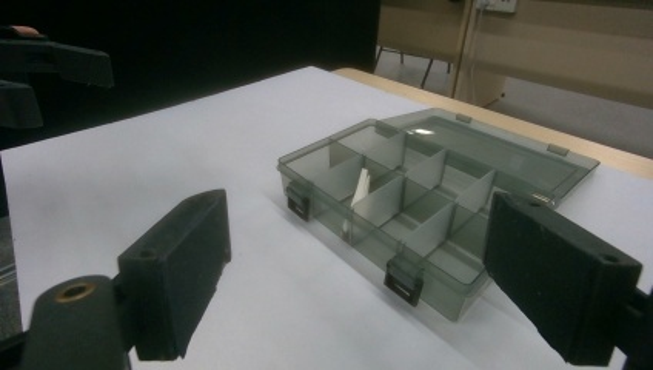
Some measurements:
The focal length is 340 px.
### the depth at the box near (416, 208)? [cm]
28.3 centimeters

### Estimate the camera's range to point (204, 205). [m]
0.077 meters

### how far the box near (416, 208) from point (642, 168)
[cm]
28.3 centimeters

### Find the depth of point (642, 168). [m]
0.362 meters

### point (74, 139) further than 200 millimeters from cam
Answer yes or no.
yes

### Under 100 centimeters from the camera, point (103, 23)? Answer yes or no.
yes

